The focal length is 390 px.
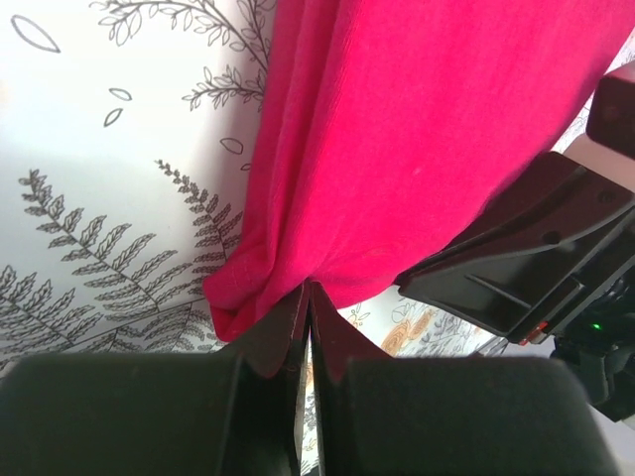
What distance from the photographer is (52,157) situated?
83mm

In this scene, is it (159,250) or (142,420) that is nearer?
(142,420)

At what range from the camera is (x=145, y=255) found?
11.0 centimetres

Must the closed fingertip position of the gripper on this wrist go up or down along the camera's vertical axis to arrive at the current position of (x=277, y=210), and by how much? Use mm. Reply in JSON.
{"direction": "up", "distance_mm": 27}

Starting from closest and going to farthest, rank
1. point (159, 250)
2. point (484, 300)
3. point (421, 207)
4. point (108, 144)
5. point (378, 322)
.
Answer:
point (108, 144)
point (159, 250)
point (421, 207)
point (484, 300)
point (378, 322)

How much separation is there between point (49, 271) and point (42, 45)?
5.1 centimetres

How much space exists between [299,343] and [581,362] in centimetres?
29.1

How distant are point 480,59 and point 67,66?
0.137 metres

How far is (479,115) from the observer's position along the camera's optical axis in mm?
166

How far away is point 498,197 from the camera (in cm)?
22.0

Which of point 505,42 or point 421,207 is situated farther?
point 421,207

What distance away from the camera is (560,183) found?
0.210 meters

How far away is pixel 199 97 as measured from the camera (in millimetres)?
100

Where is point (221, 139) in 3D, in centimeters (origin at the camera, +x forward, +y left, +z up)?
(11.0, 2.5, 2.9)

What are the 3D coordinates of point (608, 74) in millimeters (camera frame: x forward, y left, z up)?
(212, -165, 92)

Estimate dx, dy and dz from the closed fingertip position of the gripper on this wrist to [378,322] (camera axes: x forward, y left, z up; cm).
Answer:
(10.5, -4.6, -3.5)

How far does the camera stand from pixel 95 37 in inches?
3.09

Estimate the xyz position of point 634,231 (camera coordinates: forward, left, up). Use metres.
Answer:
(0.203, -0.171, 0.005)

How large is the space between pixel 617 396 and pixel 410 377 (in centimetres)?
35.3

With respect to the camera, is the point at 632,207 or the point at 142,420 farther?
the point at 632,207

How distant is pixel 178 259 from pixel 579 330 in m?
0.299

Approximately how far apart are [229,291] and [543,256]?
174mm

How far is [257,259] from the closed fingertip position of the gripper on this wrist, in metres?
0.033

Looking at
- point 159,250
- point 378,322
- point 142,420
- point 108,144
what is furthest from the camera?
point 378,322

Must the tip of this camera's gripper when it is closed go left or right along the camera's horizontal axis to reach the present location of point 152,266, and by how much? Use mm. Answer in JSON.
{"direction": "left", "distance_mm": 45}

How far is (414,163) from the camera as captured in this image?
0.159 m

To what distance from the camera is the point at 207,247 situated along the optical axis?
0.409ft
